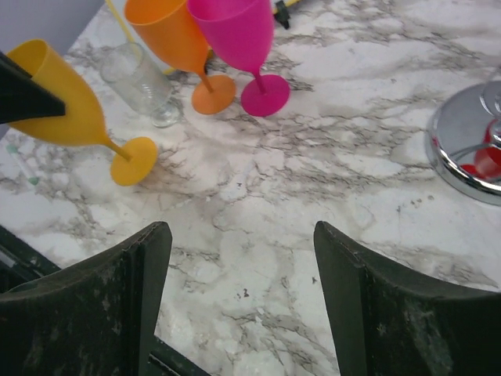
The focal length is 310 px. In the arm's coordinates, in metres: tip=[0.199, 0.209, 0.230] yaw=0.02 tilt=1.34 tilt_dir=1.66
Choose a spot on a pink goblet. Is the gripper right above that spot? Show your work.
Pink goblet: pixel (237, 27)
Spot straight below the gripper: (306, 292)
Offset right in the picture ≈ -0.022 m
Offset up in the picture ≈ 0.228 m
Picture right, in the arm's axes = (cos(yaw), sin(yaw)) = (cos(0.02), sin(0.02)) = (1.000, 0.020)
Picture up, in the arm's axes = (-sin(yaw), cos(yaw)) = (-0.020, 1.000)
Move = offset right × picture right + offset up × picture up = -0.022 × (1.000, 0.020) + 0.228 × (-0.020, 1.000) = (-0.027, 0.228) m
Target = tip + move = (0.199, 0.209) + (-0.027, 0.228) = (0.172, 0.437) m
Distance to move = √((-0.027)² + 0.228²) = 0.230 m
Lined up (within 0.02 m)? 0.230 ≥ 0.02, so no
